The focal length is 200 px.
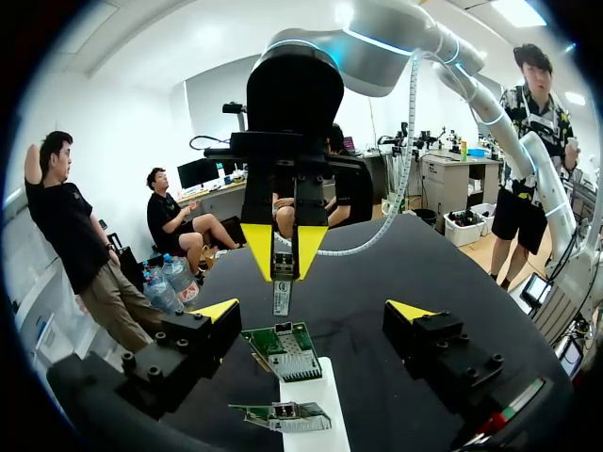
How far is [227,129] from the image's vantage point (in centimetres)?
236.5

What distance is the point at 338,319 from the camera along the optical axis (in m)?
0.33

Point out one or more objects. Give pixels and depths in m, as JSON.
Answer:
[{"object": "optical module", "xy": [280, 287], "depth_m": 0.135}, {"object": "cards", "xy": [284, 350], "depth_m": 0.176}]

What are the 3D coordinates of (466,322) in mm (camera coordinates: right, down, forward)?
(273, 161, 238)

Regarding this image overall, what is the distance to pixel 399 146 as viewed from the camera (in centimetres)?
204.3

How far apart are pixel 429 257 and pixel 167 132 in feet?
10.84

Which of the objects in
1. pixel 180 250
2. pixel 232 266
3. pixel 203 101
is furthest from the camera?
pixel 203 101

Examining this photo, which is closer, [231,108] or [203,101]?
[231,108]

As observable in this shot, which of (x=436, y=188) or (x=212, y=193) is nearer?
(x=436, y=188)

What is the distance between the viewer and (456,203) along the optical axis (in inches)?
62.42

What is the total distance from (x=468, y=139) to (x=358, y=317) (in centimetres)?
302.2

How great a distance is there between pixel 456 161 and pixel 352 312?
187.4 cm

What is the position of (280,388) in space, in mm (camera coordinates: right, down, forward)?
(-44, 228, 217)

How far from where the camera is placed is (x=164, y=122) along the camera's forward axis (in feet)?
6.56

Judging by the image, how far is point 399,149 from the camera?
212.1 centimetres

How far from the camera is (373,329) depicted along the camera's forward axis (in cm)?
29.4

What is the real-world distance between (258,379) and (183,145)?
10.487 feet

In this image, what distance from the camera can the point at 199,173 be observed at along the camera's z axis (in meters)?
2.38
